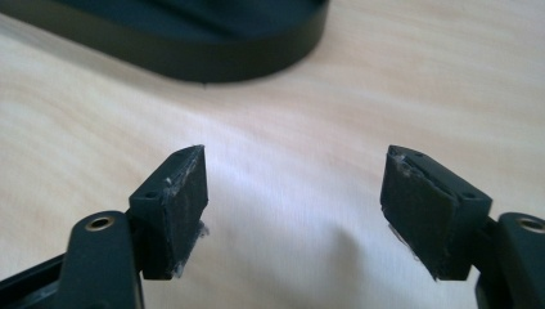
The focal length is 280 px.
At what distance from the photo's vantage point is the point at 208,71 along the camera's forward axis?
154mm

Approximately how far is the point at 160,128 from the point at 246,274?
0.281 feet

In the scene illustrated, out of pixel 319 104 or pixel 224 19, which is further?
pixel 224 19

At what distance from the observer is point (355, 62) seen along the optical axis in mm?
181

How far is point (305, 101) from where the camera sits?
160 millimetres

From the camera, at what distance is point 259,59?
15.4cm

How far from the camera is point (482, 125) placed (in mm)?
155

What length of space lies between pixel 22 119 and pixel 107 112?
0.042 metres

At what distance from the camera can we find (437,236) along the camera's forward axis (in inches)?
2.89

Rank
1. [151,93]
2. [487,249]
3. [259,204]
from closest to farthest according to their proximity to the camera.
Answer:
[487,249] → [259,204] → [151,93]

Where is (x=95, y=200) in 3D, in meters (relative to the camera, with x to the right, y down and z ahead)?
(-0.077, 0.020, 0.121)

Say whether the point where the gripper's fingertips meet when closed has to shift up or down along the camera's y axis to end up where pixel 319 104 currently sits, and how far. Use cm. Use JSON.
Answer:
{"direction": "up", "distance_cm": 3.7}

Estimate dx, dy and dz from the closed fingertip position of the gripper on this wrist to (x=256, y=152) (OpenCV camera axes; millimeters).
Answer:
(-16, -10, 26)

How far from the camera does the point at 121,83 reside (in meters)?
0.162

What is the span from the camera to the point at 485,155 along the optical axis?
0.144 meters

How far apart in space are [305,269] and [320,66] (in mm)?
123

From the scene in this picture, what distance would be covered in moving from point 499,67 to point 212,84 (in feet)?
0.623

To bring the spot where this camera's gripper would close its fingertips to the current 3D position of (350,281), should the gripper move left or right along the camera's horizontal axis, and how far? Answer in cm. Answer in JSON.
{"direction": "right", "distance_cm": 2.1}

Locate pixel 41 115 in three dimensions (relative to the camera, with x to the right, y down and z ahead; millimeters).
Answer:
(-121, -21, 146)

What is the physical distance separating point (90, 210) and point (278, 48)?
4.78 inches

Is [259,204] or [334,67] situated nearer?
[259,204]

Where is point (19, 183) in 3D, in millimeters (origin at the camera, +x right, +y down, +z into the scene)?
(-113, 13, 124)

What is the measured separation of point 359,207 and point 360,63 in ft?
0.334

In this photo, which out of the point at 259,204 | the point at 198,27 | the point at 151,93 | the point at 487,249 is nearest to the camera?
the point at 487,249

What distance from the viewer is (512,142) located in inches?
5.89

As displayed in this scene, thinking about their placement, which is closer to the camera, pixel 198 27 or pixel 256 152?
pixel 256 152

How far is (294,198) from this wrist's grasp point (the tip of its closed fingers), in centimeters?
1.7
